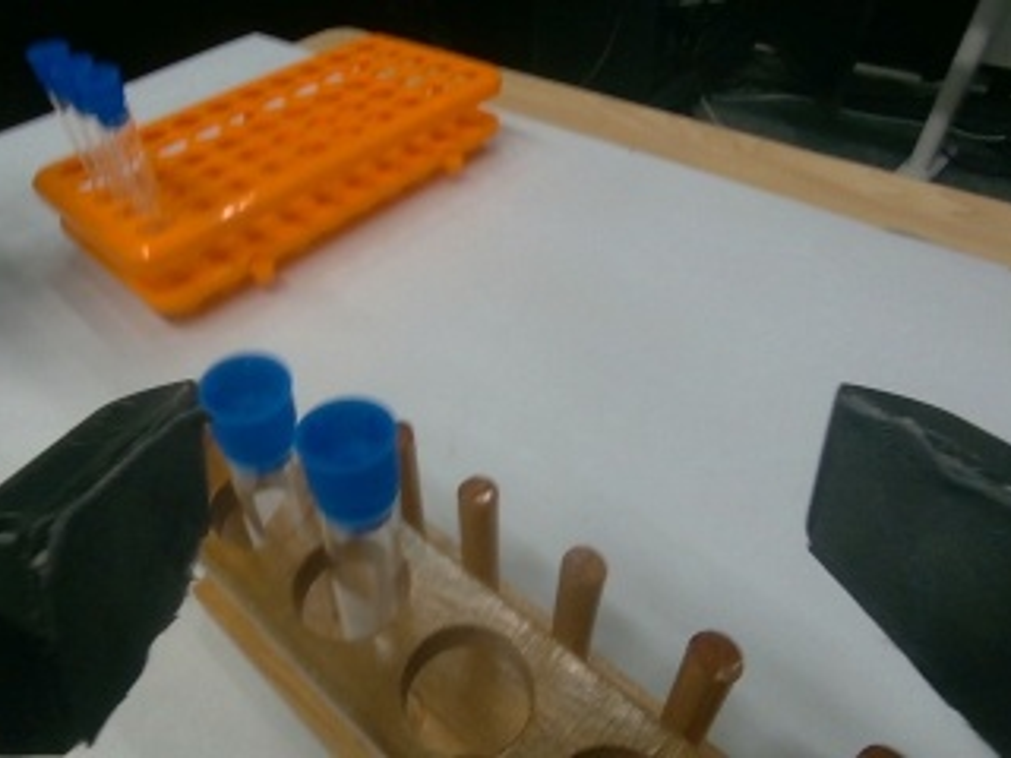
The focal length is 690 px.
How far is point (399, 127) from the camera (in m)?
0.362
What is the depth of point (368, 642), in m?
0.125
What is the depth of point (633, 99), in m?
1.593
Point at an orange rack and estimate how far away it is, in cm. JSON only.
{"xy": [282, 156], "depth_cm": 34.8}
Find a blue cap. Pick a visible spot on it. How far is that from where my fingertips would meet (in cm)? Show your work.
Where the fingertips would meet: at (492, 418), depth ≈ 11.2 cm
Blue cap: at (349, 431), depth ≈ 11.1 cm
Ahead = object depth − fingertip depth = 11.1 − 11.2 = -0.1 cm
Right of the fingertips ≈ -2.3 cm
Down from the fingertips ≈ 0.2 cm
Total distance = √(ahead² + right² + down²) = √((-0.1)² + (-2.3)² + 0.2²) = 2.3 cm
